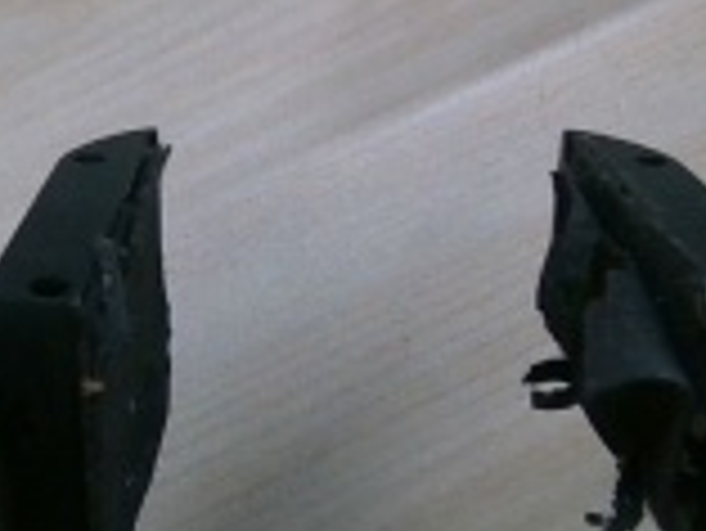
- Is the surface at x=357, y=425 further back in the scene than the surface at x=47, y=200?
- Yes
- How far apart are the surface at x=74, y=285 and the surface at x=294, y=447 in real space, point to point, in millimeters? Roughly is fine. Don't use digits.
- Seventy-three millimetres
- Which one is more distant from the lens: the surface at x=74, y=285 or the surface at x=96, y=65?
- The surface at x=96, y=65
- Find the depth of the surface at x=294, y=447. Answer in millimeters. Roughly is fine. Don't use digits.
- One hundred forty-three millimetres
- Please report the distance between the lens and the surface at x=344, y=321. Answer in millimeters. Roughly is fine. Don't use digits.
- One hundred fifty-one millimetres
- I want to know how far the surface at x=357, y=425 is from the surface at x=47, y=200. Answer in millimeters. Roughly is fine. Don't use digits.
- Seventy millimetres
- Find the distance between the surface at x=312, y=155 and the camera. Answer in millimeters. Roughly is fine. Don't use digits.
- One hundred sixty-two millimetres
